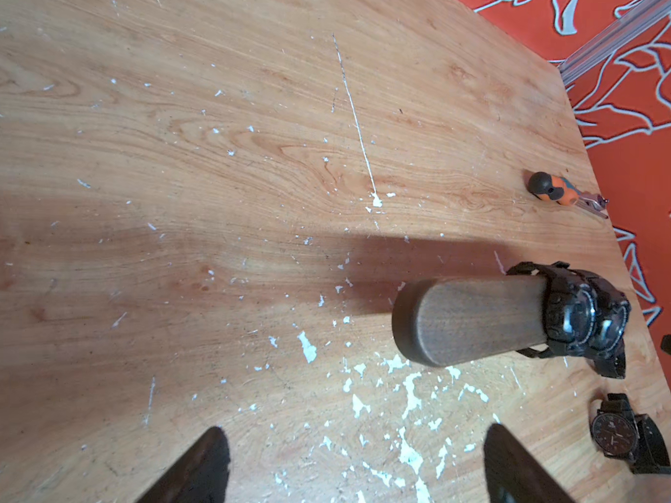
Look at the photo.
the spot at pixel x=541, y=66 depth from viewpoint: 63.2 centimeters
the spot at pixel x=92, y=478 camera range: 15.9 centimeters
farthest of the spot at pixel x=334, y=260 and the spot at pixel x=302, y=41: the spot at pixel x=302, y=41
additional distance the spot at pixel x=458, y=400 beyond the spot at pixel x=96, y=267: 9.5 centimeters
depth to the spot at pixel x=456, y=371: 28.7 centimeters
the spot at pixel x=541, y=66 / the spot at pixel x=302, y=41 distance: 56.2 centimeters
